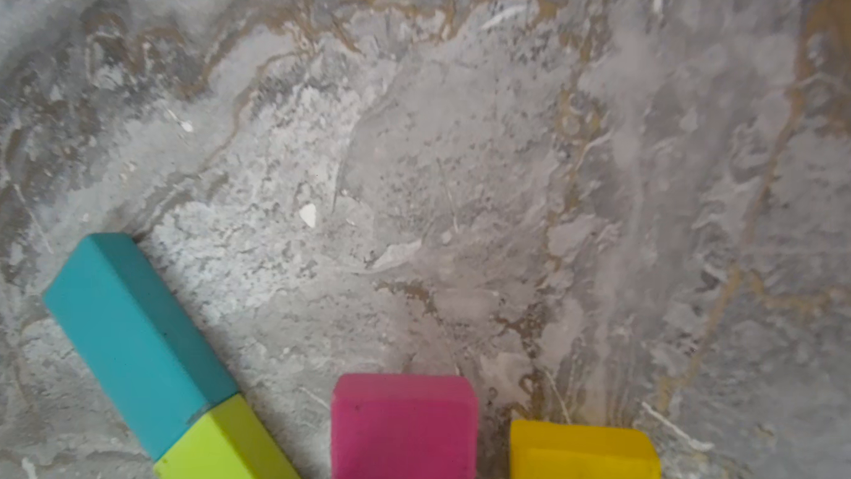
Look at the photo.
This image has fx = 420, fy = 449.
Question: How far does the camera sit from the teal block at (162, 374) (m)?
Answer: 0.119

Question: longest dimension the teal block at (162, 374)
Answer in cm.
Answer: 5.9

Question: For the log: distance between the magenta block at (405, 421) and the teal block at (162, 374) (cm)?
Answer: 8.0

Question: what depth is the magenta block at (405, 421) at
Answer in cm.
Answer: 7.9

